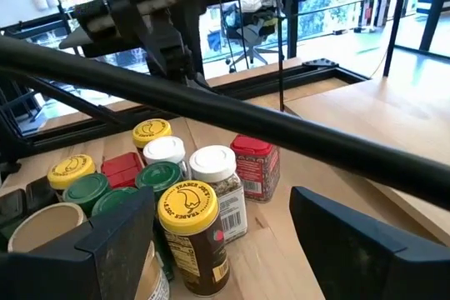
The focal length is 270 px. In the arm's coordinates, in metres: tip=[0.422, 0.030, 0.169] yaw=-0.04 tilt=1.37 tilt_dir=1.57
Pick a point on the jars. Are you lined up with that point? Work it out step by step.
Jars: at (192, 218)
Spot straight below the gripper: below the image
Gap right in the image ~ -0.028 m
Gap up in the image ~ 0.061 m
Image right, in the arm's axes = (cos(yaw), sin(yaw)) = (cos(-0.04), sin(-0.04)) = (0.999, -0.040)
Image up, in the arm's axes = (-sin(yaw), cos(yaw)) = (0.040, 0.999)
Move = gap right * image right + gap up * image up = -0.028 * (0.999, -0.040) + 0.061 * (0.040, 0.999) = (-0.026, 0.062) m
Target = tip + move = (0.422, 0.030) + (-0.026, 0.062) = (0.396, 0.092) m
Length of the move = sqrt((-0.026)**2 + 0.062**2) = 0.067 m
Lined up (within 0.02 m)? 0.067 >= 0.02, so no
